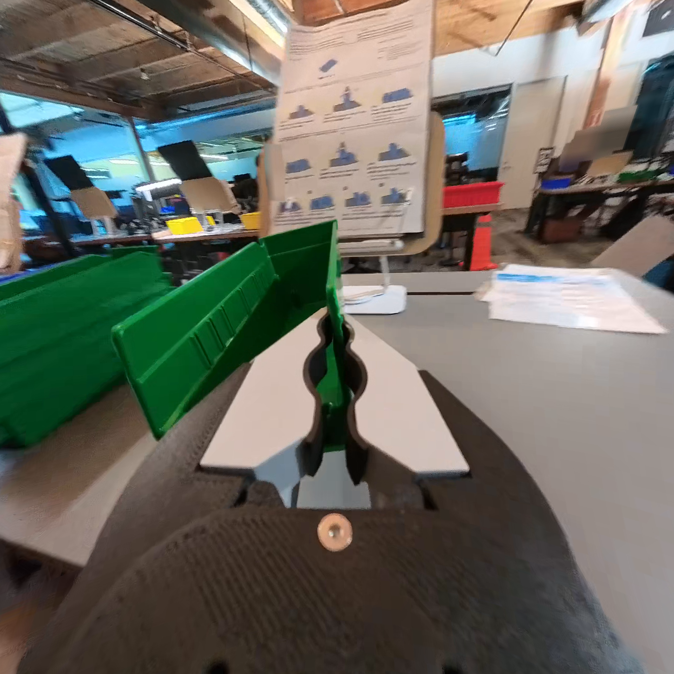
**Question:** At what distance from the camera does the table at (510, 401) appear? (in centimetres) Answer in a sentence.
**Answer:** That's 32.4 centimetres.

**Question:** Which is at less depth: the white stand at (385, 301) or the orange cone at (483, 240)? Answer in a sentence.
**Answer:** The white stand is nearer the lens.

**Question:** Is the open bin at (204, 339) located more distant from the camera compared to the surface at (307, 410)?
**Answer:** yes

